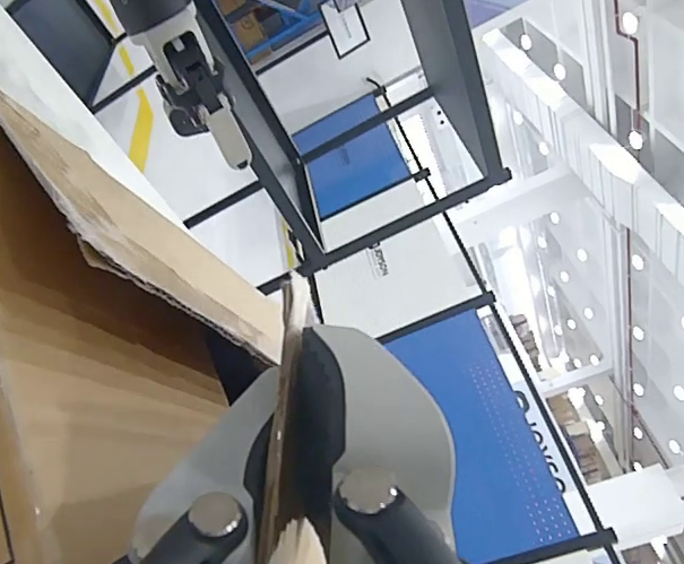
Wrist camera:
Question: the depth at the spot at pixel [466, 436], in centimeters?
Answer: It's 270.9 cm away.

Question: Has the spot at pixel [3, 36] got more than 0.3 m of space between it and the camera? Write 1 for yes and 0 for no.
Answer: 1

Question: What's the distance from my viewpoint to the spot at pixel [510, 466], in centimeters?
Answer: Somewhere near 253.3 cm.

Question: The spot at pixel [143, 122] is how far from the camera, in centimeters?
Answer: Depth: 229.1 cm.

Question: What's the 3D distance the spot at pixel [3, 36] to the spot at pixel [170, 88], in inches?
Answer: My estimate is 9.2 in.

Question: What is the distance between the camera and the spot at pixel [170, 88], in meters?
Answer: Somewhere near 0.431 m.

